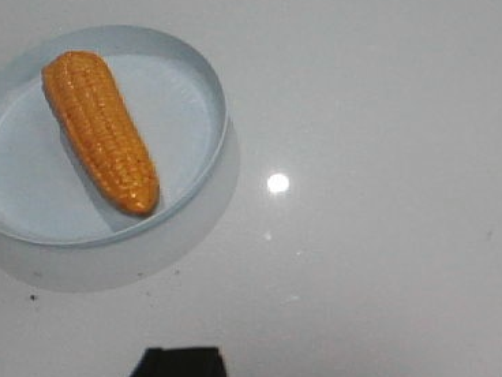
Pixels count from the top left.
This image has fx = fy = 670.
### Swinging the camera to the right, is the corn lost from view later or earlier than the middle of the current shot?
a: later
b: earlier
b

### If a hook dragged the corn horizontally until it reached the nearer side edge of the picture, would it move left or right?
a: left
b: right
a

